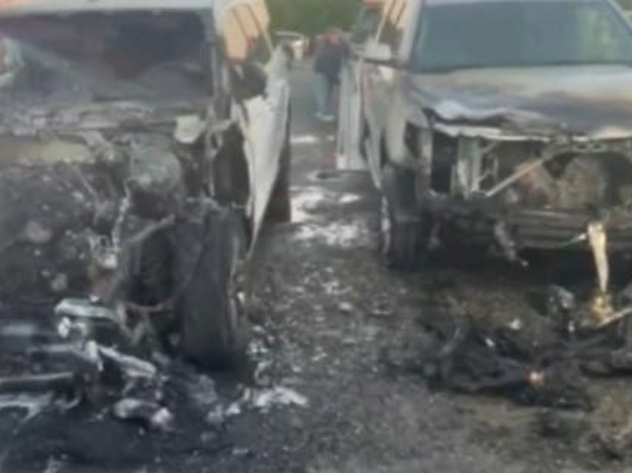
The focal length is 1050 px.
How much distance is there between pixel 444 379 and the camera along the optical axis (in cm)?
500

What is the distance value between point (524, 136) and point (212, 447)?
245 centimetres

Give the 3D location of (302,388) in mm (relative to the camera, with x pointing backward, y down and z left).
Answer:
(-4994, 721, 64)

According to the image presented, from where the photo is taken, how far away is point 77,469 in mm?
4096

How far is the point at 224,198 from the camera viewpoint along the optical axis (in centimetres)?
558

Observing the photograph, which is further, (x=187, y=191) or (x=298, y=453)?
(x=187, y=191)

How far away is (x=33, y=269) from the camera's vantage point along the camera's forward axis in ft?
15.3

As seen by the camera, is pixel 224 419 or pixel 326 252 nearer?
pixel 224 419

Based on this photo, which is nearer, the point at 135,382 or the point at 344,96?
the point at 135,382

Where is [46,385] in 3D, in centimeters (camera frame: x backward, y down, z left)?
(-431, 62, 112)

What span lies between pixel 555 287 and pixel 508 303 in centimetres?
28

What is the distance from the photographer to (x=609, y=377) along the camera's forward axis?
504 centimetres

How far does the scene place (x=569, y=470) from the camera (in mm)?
4179

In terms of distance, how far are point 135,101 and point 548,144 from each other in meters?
2.33

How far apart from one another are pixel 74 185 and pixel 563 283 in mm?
3047

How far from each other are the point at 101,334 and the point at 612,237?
2811 millimetres

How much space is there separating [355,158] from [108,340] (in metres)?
5.11

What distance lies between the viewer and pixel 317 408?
4.76 metres

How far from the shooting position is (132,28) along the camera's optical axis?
20.5 ft

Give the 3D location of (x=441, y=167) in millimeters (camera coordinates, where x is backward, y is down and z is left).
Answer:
(-6033, -393, -717)

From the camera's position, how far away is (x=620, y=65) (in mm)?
6912

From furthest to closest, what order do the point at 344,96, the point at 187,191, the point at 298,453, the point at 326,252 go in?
the point at 344,96 → the point at 326,252 → the point at 187,191 → the point at 298,453

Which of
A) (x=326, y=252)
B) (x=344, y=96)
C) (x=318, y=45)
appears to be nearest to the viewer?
(x=326, y=252)
